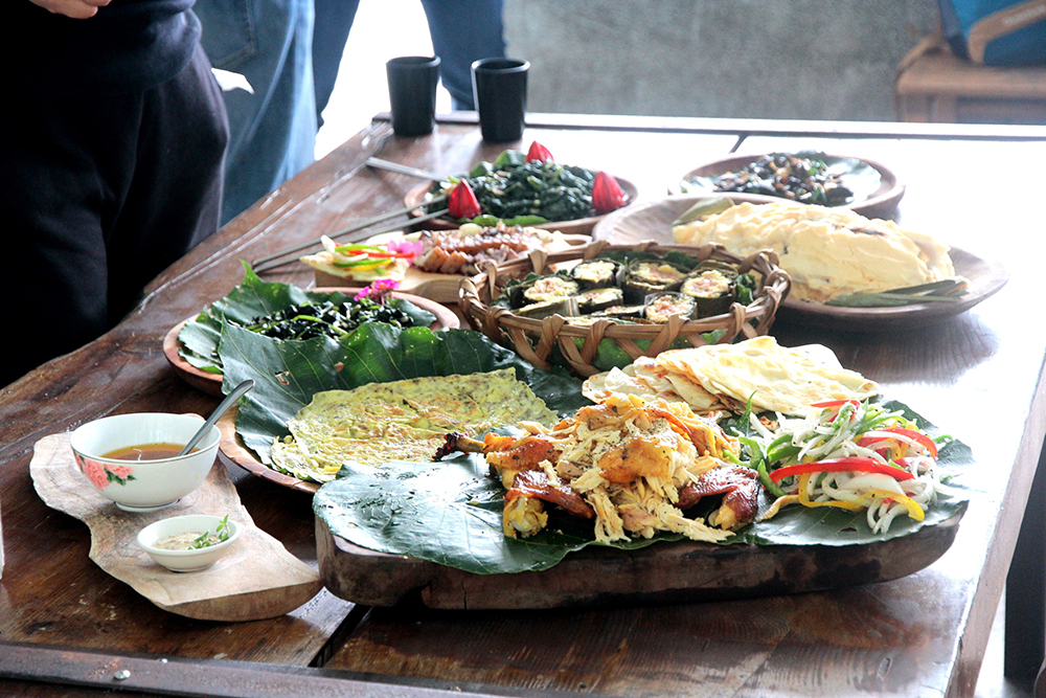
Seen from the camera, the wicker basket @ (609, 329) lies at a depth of 125cm.
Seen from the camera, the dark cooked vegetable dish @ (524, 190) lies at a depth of 176cm.
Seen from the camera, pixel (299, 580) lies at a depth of 103cm.
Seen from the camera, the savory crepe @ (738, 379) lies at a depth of 118cm.
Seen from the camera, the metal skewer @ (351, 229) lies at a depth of 166cm.
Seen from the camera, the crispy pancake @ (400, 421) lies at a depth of 122cm.
